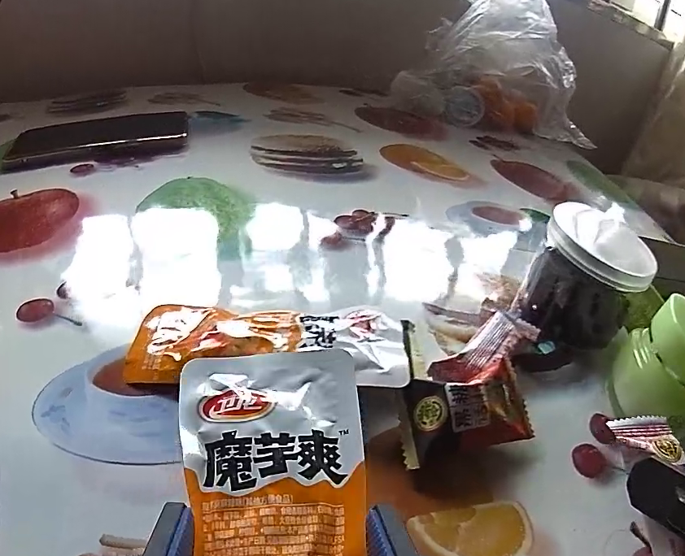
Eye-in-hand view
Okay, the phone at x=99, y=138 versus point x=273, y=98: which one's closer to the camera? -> phone at x=99, y=138
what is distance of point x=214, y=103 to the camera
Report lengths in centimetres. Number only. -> 49.7
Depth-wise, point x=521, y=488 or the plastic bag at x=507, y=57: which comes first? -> point x=521, y=488
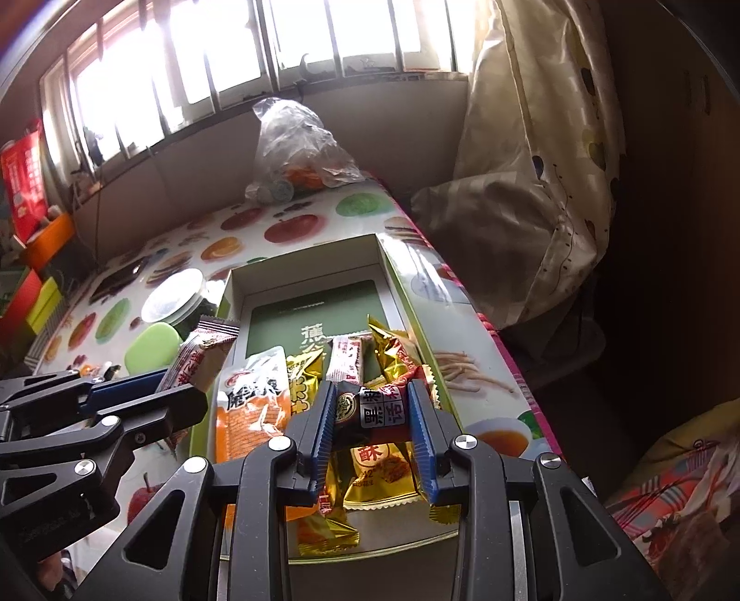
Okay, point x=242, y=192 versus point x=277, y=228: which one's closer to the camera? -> point x=277, y=228
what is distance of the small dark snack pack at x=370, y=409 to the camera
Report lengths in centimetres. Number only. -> 11.1
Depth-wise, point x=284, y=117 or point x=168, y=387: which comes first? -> point x=168, y=387
